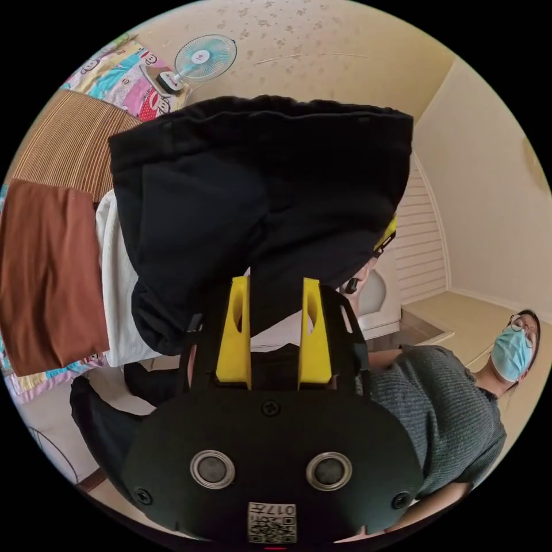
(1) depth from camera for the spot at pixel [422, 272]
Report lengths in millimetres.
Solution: 1575 millimetres
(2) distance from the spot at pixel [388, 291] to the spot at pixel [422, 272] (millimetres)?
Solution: 580 millimetres
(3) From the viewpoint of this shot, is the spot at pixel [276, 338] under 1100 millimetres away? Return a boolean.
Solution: False
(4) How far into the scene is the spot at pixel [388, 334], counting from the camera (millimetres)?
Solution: 1706 millimetres
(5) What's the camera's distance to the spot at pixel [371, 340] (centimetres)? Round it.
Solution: 175 centimetres
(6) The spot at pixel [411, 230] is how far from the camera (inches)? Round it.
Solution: 60 inches
